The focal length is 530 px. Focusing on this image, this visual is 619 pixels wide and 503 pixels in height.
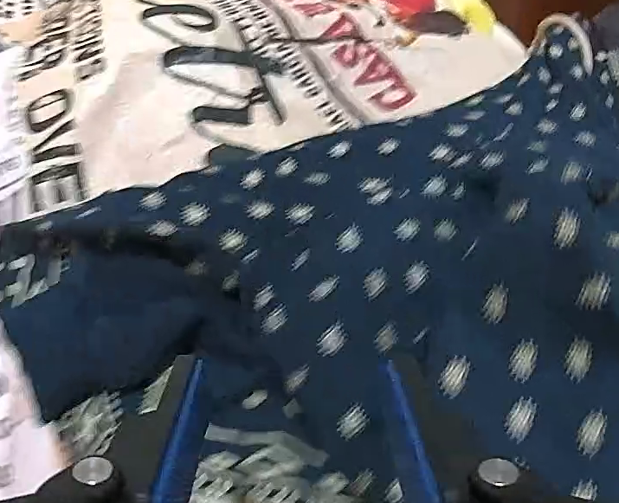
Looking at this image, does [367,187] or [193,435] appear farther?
[367,187]

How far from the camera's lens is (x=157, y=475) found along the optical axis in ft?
0.256

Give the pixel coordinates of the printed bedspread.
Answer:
[140, 26]

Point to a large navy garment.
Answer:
(469, 268)

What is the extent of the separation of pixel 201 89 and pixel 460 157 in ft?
0.607

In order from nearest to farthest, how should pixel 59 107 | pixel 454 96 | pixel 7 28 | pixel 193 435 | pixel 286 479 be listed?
1. pixel 193 435
2. pixel 286 479
3. pixel 59 107
4. pixel 454 96
5. pixel 7 28

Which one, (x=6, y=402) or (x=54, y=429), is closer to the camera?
(x=54, y=429)

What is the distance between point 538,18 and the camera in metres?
1.620

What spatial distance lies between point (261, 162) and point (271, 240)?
59mm

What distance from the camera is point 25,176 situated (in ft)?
1.088

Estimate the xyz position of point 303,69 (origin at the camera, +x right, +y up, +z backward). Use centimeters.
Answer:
(-0.4, 13.7, -38.4)

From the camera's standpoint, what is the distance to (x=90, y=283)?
0.890ft

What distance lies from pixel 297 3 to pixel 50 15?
238 millimetres

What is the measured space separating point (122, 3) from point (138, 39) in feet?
0.209

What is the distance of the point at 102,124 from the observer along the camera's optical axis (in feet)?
1.119

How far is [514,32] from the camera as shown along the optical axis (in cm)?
153.9

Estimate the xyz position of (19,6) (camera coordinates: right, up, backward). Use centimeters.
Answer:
(-31.3, 26.4, -46.8)

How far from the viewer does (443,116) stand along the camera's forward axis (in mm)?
328

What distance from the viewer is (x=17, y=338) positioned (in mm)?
259
